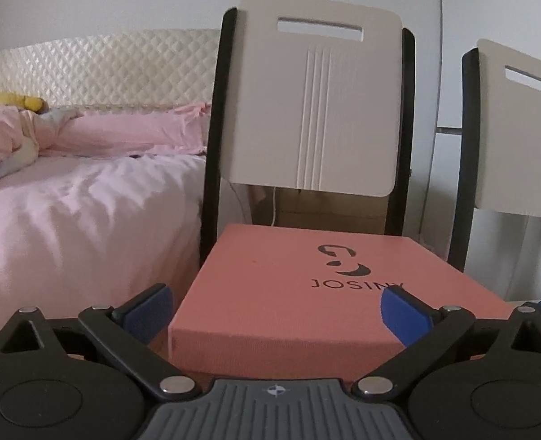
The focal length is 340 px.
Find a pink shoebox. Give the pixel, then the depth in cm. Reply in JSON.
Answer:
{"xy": [302, 297], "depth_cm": 27.0}

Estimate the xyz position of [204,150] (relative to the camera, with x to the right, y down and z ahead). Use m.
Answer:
(-0.183, -0.192, 0.908)

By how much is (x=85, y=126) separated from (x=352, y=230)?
36.02 inches

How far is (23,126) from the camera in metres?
0.736

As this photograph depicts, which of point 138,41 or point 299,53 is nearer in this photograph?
point 299,53

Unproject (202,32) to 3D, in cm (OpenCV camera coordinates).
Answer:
(-27.4, -74.4, 117.6)

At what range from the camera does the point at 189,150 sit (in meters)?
0.889

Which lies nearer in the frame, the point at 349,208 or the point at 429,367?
the point at 429,367

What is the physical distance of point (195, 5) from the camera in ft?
4.018

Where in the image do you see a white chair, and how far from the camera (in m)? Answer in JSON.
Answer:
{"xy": [311, 95], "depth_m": 0.519}

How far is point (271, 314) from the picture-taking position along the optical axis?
0.775ft

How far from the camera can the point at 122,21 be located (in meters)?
1.238

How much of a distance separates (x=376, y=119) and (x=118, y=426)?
552 millimetres

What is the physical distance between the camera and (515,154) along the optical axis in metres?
0.510

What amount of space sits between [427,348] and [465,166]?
0.558 m

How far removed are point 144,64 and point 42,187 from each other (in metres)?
0.959

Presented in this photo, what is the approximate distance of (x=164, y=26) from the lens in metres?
1.247

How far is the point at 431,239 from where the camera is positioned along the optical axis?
4.432 ft

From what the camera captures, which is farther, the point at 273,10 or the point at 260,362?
the point at 273,10
